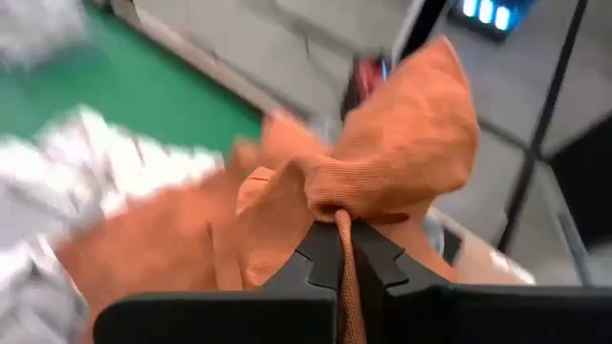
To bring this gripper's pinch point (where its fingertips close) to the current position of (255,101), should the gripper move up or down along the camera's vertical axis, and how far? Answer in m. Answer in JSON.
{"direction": "up", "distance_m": 0.142}

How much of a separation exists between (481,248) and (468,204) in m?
1.223

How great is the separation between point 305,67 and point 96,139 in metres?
1.671

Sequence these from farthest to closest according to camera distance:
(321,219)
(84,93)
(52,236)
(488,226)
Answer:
(488,226) > (84,93) > (52,236) > (321,219)

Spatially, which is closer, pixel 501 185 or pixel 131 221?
pixel 131 221

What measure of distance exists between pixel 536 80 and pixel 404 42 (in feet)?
3.987

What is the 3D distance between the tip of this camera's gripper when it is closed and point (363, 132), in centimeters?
3.7

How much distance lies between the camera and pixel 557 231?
1542 millimetres

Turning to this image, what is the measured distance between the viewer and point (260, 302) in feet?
0.112

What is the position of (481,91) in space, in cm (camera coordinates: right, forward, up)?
(113.9, 204.4, 54.8)

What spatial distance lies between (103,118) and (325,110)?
4.490 ft

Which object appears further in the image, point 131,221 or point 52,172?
point 52,172

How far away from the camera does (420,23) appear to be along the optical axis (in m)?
1.595

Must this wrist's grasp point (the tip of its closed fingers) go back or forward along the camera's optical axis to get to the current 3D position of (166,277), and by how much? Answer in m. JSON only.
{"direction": "forward", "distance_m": 0.114}

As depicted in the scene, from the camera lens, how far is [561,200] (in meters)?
1.608

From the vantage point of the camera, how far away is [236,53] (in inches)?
75.57

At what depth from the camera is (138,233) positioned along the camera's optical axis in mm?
247

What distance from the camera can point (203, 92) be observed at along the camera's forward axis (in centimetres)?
54.4

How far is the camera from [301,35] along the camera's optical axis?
2.096 metres

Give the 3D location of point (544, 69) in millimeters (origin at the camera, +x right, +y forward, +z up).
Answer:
(1747, 2282, 779)

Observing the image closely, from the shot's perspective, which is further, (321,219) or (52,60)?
(52,60)

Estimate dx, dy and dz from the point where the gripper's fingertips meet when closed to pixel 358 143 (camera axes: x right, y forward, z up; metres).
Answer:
(0.007, 0.006, 0.030)

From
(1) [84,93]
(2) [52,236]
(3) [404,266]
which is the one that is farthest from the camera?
(1) [84,93]

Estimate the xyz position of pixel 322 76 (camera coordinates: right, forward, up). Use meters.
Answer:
(0.075, 1.906, 0.596)

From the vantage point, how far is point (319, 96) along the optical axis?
5.962 ft

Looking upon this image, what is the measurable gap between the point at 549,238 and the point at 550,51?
1.736 m

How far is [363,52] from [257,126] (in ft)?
5.880
